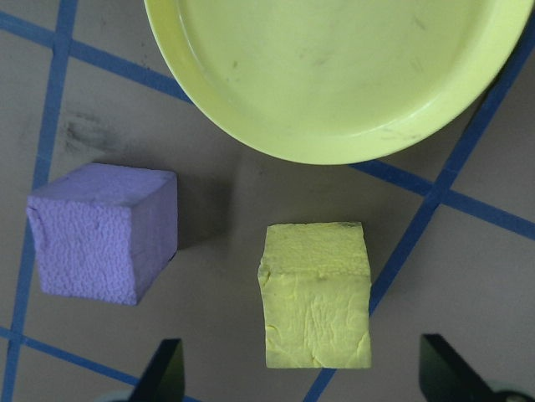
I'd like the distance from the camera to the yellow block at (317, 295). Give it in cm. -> 19.7 cm
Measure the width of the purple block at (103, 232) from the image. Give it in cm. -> 8.6 cm
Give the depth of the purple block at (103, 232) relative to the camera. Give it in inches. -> 7.6 in
